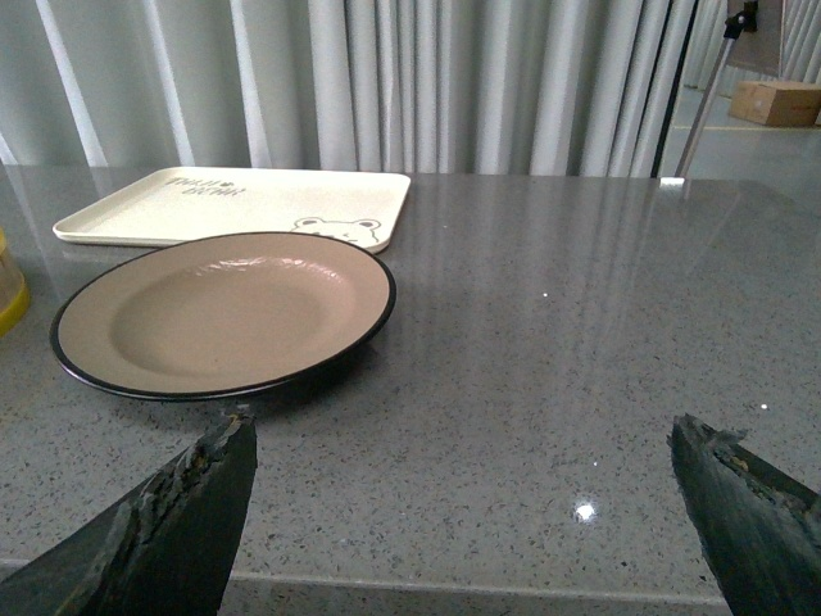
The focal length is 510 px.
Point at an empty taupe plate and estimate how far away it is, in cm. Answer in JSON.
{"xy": [220, 308], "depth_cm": 39.8}
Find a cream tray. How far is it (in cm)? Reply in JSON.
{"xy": [193, 205], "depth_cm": 65.8}
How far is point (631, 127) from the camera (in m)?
0.753
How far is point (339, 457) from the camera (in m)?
0.289
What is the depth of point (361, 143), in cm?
78.4
